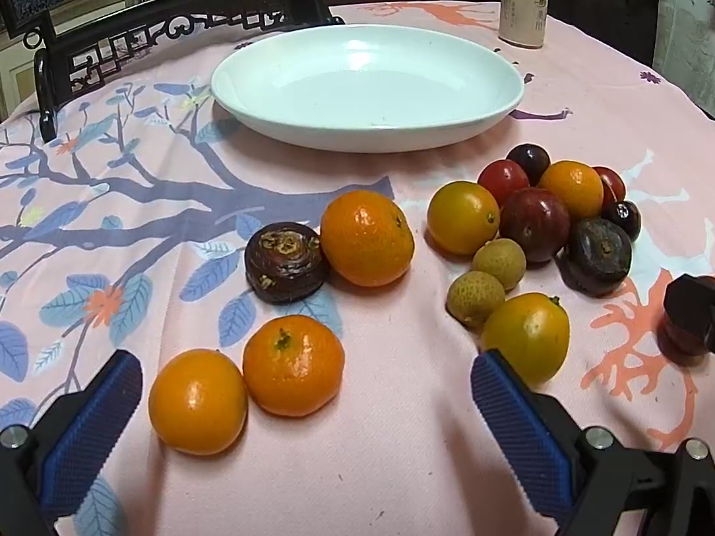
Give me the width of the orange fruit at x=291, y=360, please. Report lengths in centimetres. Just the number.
3.6
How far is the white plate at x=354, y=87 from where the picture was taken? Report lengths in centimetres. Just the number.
34.4
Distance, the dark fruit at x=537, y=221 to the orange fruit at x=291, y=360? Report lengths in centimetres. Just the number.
13.0
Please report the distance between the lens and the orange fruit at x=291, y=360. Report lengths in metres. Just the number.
0.136
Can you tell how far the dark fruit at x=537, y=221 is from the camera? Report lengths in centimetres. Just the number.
17.0
